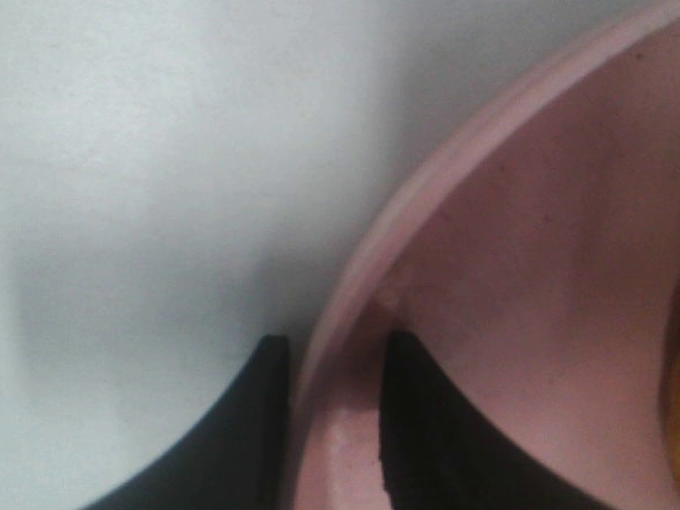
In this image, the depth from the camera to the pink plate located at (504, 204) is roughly 10.9 centimetres.
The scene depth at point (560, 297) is 12.0 centimetres.
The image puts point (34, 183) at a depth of 10.1 centimetres.
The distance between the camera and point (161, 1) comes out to 9.3 centimetres.
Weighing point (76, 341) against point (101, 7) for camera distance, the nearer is point (101, 7).
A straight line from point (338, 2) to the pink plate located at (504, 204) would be 4.8 centimetres long.
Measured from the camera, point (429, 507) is 8.0 centimetres away.
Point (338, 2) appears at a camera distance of 9.7 centimetres.
